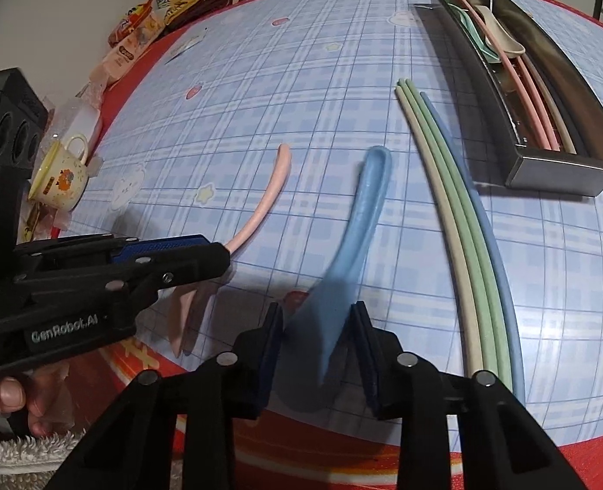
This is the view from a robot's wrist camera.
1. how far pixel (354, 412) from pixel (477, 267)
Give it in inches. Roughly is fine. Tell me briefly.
Straight-line distance, pixel (354, 412) to pixel (477, 267): 4 inches.
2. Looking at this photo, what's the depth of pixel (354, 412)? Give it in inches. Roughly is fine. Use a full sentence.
The z-distance from the camera to pixel (354, 412) is 4 inches.
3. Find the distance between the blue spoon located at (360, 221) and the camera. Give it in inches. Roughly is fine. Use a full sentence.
The camera is separated from the blue spoon located at (360, 221) by 5 inches.
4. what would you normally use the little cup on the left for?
drinking from
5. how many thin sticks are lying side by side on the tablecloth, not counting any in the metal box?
there are four sticks.
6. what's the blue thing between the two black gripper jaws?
a spoon
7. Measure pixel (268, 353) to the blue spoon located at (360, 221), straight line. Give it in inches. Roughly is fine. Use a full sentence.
The straight-line distance between pixel (268, 353) and the blue spoon located at (360, 221) is 3 inches.
